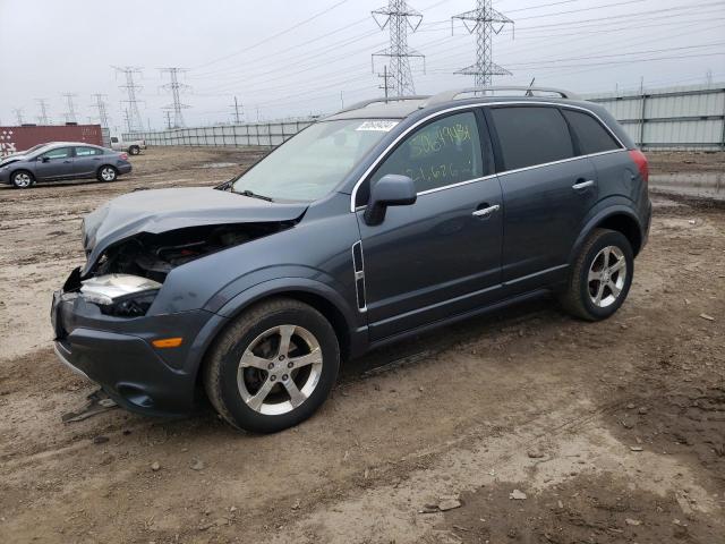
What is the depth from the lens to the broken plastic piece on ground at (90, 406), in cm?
382.8
